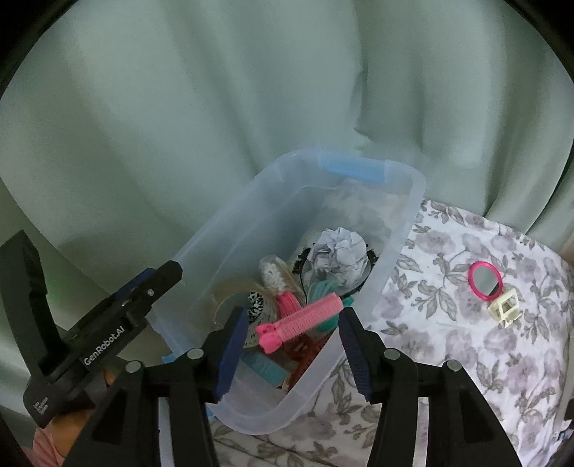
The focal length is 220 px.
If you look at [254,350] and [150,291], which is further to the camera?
[254,350]

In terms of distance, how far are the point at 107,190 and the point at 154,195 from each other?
0.066 m

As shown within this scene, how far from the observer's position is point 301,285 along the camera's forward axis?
0.305 metres

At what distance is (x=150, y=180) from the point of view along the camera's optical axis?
0.226 meters

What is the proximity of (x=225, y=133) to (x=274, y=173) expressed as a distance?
0.095 m

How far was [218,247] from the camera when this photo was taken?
269mm

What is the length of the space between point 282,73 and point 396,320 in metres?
0.396

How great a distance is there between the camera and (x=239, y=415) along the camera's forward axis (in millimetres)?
115

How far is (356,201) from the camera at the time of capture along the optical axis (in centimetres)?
30.5

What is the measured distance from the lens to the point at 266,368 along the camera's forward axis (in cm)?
24.4

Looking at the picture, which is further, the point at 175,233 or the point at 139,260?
the point at 175,233

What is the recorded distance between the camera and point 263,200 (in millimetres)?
302

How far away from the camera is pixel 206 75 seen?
0.211 m

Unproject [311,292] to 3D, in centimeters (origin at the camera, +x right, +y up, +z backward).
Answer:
(2.8, -5.3, -28.5)

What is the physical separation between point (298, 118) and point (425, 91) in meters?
0.208

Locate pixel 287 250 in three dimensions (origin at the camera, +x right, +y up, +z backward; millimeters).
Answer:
(-5, 4, -381)

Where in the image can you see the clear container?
(383, 259)

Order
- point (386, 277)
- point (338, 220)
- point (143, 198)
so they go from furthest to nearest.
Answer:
point (338, 220)
point (143, 198)
point (386, 277)
